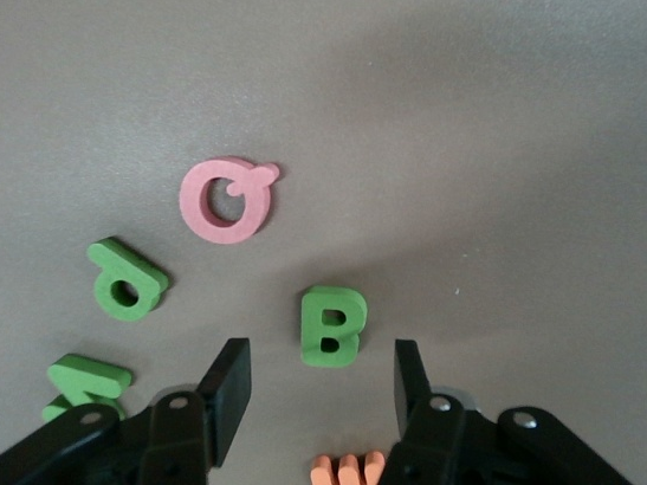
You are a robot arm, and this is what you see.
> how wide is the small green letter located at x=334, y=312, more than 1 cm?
Yes.
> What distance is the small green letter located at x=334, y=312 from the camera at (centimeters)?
18.2 cm.
